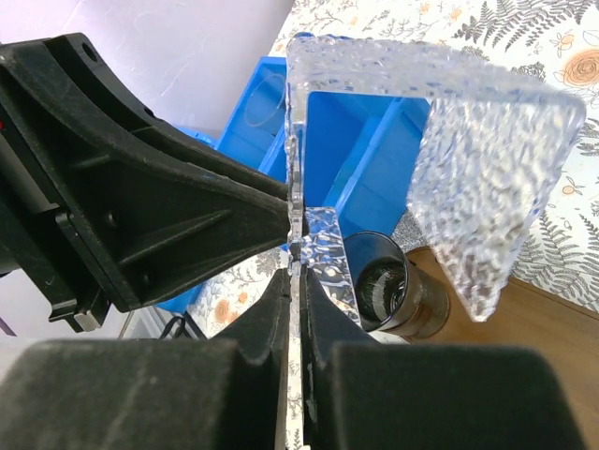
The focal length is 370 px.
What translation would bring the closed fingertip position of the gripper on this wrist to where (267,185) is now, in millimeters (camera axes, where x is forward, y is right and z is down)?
(18, -13, -39)

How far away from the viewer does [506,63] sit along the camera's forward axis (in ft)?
1.349

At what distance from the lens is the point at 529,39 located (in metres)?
0.402

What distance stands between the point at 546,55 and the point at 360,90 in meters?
0.399

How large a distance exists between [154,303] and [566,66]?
0.439 meters

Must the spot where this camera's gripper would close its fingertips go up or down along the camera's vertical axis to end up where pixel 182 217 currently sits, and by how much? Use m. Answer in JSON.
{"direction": "up", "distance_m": 0.024}

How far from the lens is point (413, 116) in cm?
37.0

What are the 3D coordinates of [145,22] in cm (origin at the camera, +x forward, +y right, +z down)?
(68.1, -28.9, -38.7)

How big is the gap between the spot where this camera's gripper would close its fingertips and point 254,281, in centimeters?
45.3

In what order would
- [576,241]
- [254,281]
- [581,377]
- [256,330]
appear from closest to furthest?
[256,330], [581,377], [576,241], [254,281]

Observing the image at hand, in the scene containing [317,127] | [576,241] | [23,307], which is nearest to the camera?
[576,241]

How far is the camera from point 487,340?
0.316 metres

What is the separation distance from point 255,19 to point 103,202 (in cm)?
80.5

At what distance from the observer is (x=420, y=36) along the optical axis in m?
0.511

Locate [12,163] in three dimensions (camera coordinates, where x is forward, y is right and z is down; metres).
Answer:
(0.115, -0.091, -0.021)

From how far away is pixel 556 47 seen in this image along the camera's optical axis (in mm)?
380

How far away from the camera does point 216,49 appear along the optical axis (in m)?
0.774

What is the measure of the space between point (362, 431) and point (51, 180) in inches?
5.04

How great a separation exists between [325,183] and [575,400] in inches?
14.20

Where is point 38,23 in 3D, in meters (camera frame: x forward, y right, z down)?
(0.596, -0.427, -0.335)

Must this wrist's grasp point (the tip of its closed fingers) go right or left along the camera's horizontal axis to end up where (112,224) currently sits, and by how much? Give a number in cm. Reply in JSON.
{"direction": "left", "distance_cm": 7.0}

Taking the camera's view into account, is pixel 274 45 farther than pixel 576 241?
Yes

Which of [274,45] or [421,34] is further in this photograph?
[274,45]

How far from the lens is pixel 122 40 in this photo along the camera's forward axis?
0.669 m

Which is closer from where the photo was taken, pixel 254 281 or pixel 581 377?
pixel 581 377

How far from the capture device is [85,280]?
0.461 feet

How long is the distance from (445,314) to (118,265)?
297 mm
